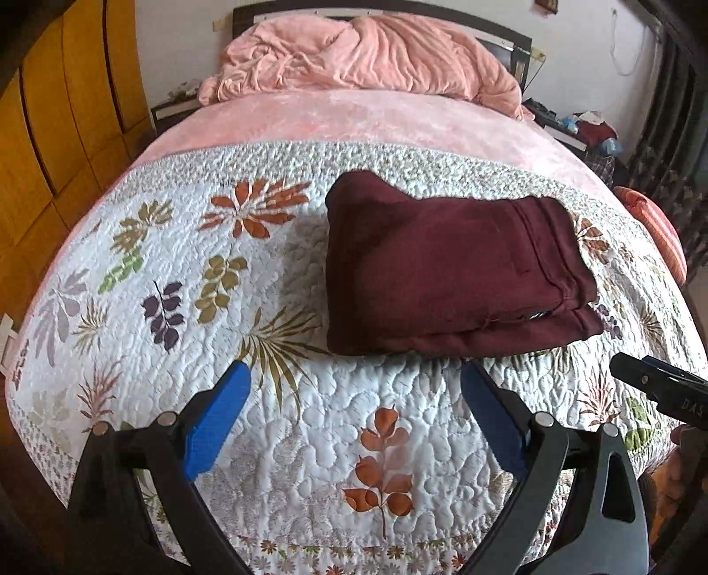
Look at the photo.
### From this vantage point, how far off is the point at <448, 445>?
203 mm

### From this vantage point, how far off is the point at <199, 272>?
293 mm

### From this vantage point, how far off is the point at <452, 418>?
218 mm

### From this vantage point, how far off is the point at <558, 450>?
52 mm

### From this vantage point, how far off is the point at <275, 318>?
264 mm

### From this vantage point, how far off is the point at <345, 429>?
209 mm

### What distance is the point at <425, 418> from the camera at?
218 mm

